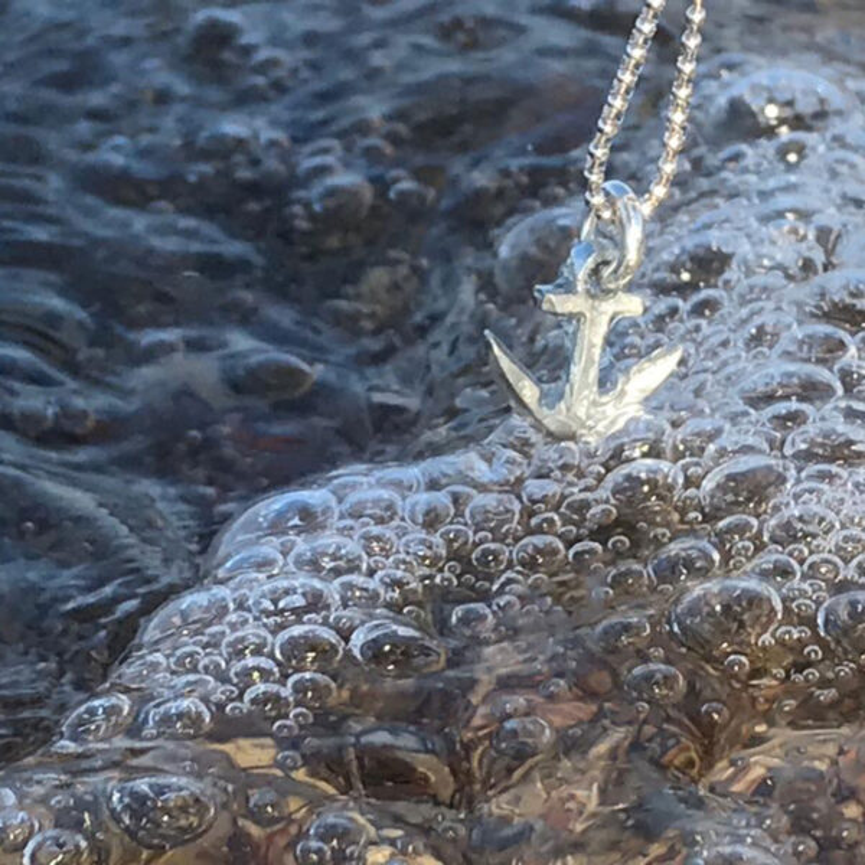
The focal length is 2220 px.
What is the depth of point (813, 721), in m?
0.157
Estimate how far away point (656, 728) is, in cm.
15.4
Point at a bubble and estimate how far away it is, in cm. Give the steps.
Location: (776, 101)
Opposite edges: (718, 107), (845, 95)
Apparent span = sqrt((845 - 718)^2 + (107 - 95)^2) = 128 px
Physical span ≈ 1.2 cm
Depth = focal length * physical span / apparent span = 2220 * 1.2 / 128 = 20.8 cm
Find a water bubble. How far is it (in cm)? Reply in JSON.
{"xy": [725, 616], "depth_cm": 16.2}
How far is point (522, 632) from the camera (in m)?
0.161
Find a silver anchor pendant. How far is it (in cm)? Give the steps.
Location: (590, 338)
Opposite edges: (570, 438), (624, 185)
Apparent span = sqrt((624 - 570)^2 + (438 - 185)^2) = 259 px
Physical span ≈ 1.9 cm
Depth = focal length * physical span / apparent span = 2220 * 1.9 / 259 = 16.3 cm
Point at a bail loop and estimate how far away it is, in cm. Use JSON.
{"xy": [617, 237], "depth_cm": 15.5}
